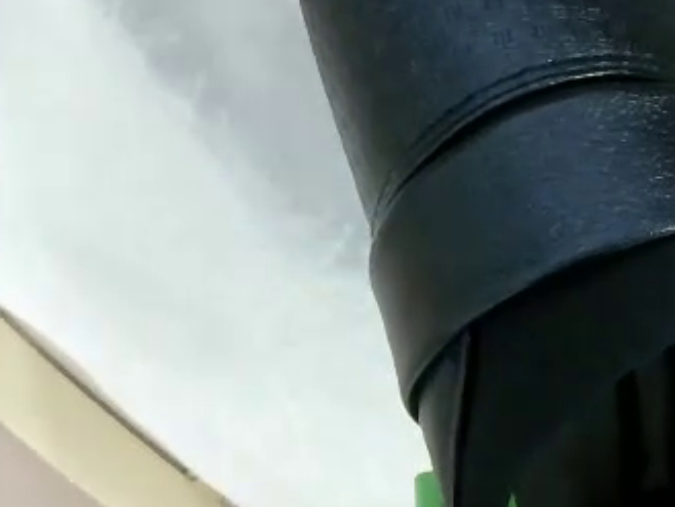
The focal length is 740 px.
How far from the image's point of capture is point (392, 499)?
33.2cm

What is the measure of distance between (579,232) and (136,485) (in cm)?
35.9

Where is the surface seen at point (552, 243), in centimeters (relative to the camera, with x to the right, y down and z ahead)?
(2.6, -0.1, 8.8)

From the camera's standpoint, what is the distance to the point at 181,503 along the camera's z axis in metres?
0.407

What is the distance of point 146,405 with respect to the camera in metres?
0.367

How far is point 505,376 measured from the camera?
0.091m

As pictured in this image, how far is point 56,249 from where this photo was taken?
31.2 cm

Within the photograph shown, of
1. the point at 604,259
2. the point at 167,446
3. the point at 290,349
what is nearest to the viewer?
the point at 604,259

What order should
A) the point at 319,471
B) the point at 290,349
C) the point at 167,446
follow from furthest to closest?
the point at 167,446, the point at 319,471, the point at 290,349

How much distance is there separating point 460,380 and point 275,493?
1.008 ft

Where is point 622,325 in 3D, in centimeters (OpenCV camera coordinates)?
(3.5, 0.9, 8.6)

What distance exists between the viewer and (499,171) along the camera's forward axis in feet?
0.309

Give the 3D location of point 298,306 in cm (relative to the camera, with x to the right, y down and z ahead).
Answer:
(-1.4, 1.9, 26.4)

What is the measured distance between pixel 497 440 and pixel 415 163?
0.039 metres

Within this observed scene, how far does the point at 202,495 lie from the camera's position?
0.421m

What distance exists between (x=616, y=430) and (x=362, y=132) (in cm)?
6.8

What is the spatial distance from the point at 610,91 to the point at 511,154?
0.052ft

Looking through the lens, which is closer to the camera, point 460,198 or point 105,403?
point 460,198

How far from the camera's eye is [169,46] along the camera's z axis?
0.215m

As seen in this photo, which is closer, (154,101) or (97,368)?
(154,101)

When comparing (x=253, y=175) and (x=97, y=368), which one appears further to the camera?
(x=97, y=368)

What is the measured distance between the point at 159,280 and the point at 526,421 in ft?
0.727

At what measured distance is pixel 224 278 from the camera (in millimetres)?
272
